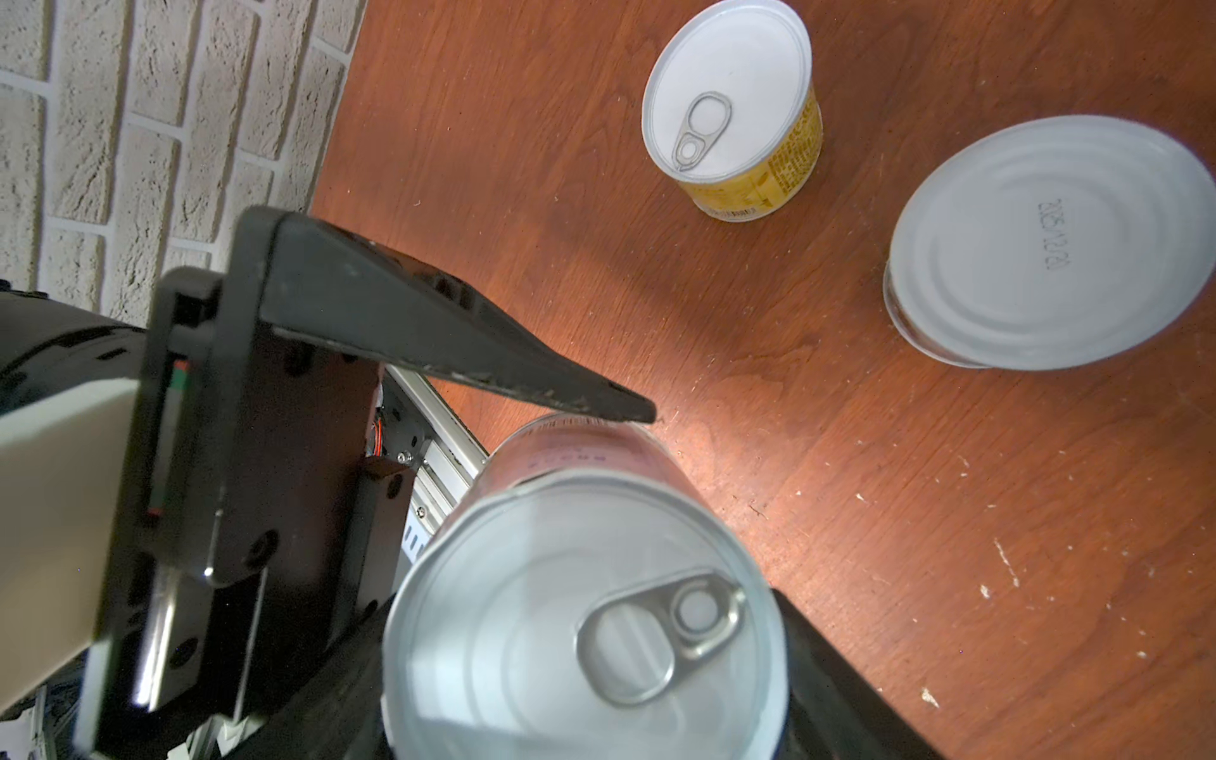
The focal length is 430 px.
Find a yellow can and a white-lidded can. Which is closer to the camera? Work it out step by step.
Yellow can: pixel (736, 119), depth ≈ 19.0 cm
White-lidded can: pixel (1045, 242), depth ≈ 13.7 cm
Compare the depths: 13.7 < 19.0
Closer: white-lidded can
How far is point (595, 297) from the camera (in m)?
0.30
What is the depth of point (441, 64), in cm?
39.0
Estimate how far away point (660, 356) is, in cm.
27.4
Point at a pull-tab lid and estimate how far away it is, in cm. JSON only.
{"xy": [526, 632], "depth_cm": 7.9}
